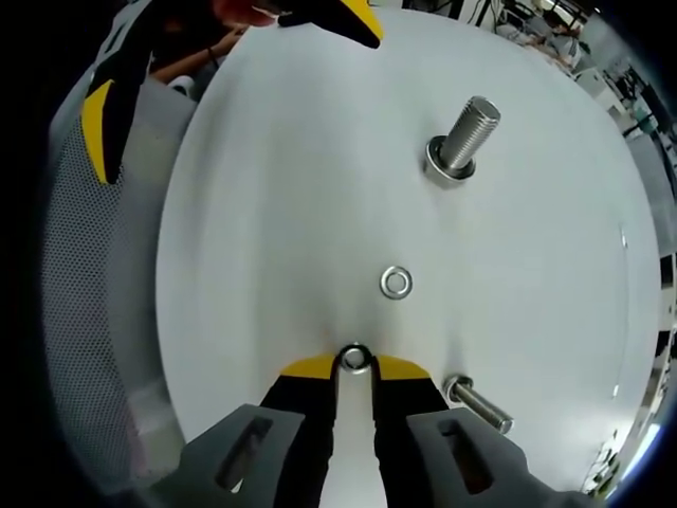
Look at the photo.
Is a finger opening of 40 millimetres too small for the small washer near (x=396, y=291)? True or false?
false

Measured from the camera's view, what's the offset of the small washer near (x=396, y=291) from the large bolt near (x=450, y=163) in left/right, up/down and forward/back? (in millimeters)
35 left, 78 down and 8 forward

